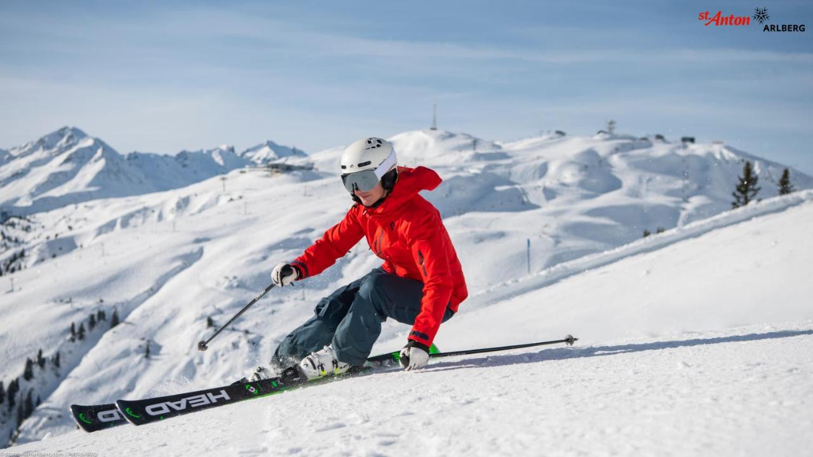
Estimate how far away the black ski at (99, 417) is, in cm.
369.7
